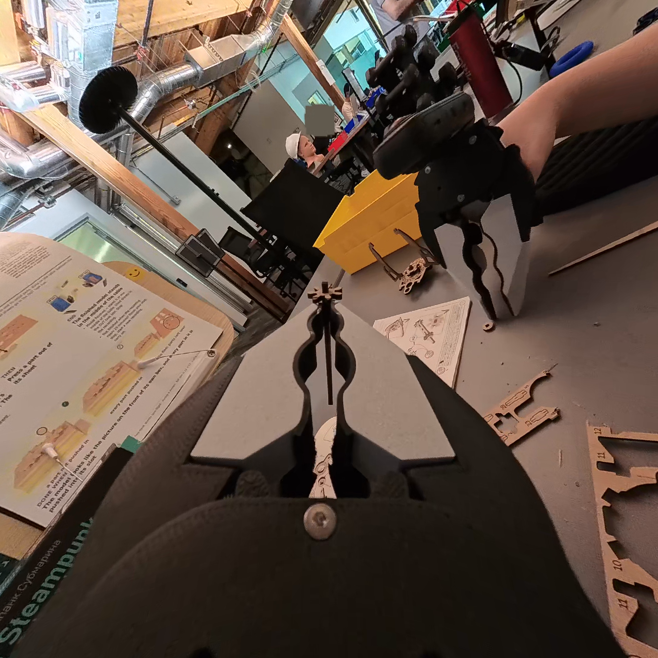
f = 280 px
Which sits closer to the camera, pixel <394, 30> or pixel <76, 269>, in this frame?
(A) pixel <76, 269> (B) pixel <394, 30>
Answer: A
Which sits closer to the camera, pixel <471, 110> or pixel <448, 486>, in this frame?
(A) pixel <448, 486> (B) pixel <471, 110>
Answer: A
Which sits closer to the camera, pixel <14, 139> or pixel <101, 22>, in this frame?
(A) pixel <14, 139> (B) pixel <101, 22>
Answer: B
Depth reading at pixel <349, 171>?
(A) 1.1 m (B) 4.5 m (C) 2.3 m
Answer: B
